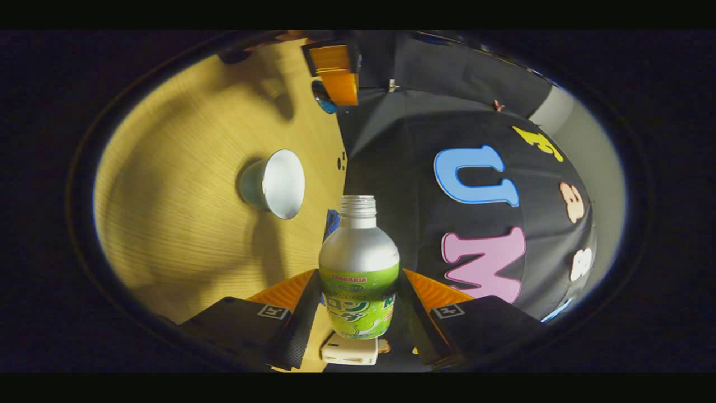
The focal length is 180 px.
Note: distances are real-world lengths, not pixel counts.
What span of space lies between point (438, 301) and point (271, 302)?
0.313 ft

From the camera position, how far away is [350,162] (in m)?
0.685

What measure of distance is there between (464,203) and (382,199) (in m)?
0.287

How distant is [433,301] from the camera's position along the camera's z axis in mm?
82

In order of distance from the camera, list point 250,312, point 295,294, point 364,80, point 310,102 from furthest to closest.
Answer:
point 364,80 > point 310,102 > point 295,294 > point 250,312

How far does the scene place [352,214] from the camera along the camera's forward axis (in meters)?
0.120

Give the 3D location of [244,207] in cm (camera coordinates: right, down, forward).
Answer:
(-13.8, 0.2, 18.4)

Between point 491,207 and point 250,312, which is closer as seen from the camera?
point 250,312

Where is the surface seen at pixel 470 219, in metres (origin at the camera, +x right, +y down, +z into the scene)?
(0.371, 0.053, 0.514)

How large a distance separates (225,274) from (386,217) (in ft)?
1.739

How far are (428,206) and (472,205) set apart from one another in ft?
0.517

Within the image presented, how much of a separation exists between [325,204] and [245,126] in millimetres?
311

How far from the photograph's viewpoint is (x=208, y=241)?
12.6cm

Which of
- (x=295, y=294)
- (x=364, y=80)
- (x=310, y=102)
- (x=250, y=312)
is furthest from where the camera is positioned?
(x=364, y=80)

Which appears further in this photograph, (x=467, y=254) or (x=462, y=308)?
(x=467, y=254)

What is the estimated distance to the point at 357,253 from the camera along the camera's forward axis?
0.108 meters

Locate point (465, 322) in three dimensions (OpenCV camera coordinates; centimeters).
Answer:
(4.8, 6.1, 5.3)

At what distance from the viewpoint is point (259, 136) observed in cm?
20.7

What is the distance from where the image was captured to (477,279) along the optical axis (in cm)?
44.4

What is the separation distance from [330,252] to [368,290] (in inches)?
1.52

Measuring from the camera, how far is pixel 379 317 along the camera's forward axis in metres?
0.115

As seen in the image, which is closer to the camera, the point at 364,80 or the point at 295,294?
the point at 295,294

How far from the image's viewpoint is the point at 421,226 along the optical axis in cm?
56.8
